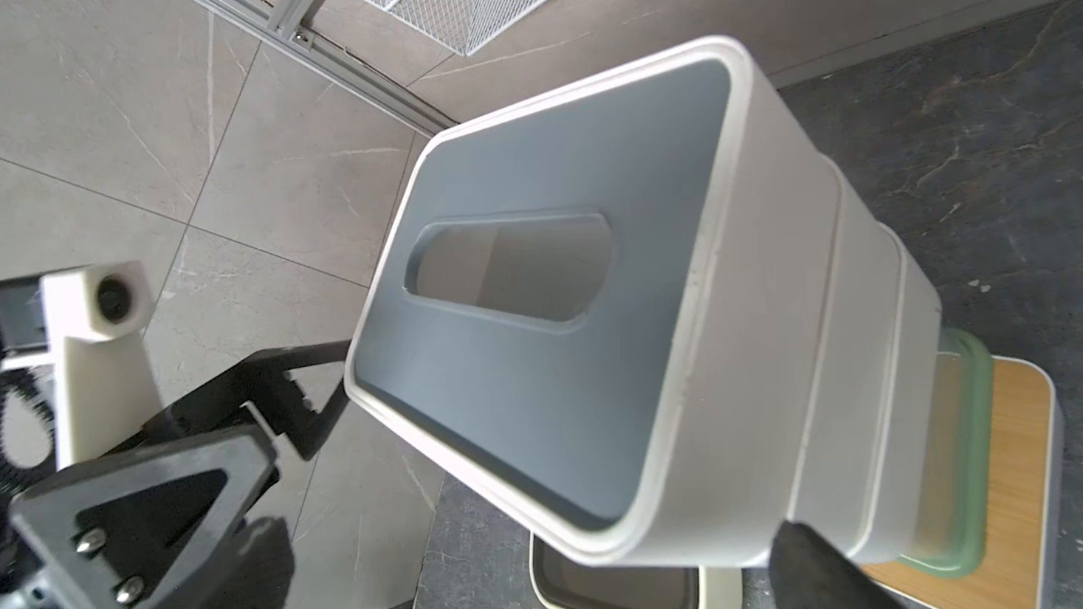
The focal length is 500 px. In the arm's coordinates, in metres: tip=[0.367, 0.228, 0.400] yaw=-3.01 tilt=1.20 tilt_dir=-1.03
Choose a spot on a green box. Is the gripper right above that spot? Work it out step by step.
Green box: at (958, 476)
Where the gripper would land: (604, 550)
Offset right in the picture ≈ 0.029 m
Offset up in the picture ≈ 0.045 m
Picture right, in the arm's axes = (cos(yaw), sin(yaw)) = (cos(-3.01), sin(-3.01)) = (-0.991, -0.131)
Picture up, in the arm's axes = (-sin(yaw), cos(yaw)) = (0.131, -0.991)
Move = offset right × picture right + offset up × picture up = 0.029 × (-0.991, -0.131) + 0.045 × (0.131, -0.991) = (-0.023, -0.048) m
Target = tip + move = (0.367, 0.228) + (-0.023, -0.048) = (0.344, 0.180) m
Distance to move = √((-0.023)² + (-0.048)²) = 0.053 m
Lined up (within 0.02 m)? 0.053 ≥ 0.02, so no
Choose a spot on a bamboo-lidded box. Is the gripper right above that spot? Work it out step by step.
Bamboo-lidded box: at (1013, 491)
Where the gripper would land: (604, 550)
Offset right in the picture ≈ 0.047 m
Offset up in the picture ≈ 0.036 m
Picture right, in the arm's axes = (cos(yaw), sin(yaw)) = (cos(-3.01), sin(-3.01)) = (-0.991, -0.131)
Picture up, in the arm's axes = (-sin(yaw), cos(yaw)) = (0.131, -0.991)
Move = offset right × picture right + offset up × picture up = 0.047 × (-0.991, -0.131) + 0.036 × (0.131, -0.991) = (-0.042, -0.042) m
Target = tip + move = (0.367, 0.228) + (-0.042, -0.042) = (0.325, 0.186) m
Distance to move = √((-0.042)² + (-0.042)²) = 0.059 m
Lined up (within 0.02 m)? 0.059 ≥ 0.02, so no
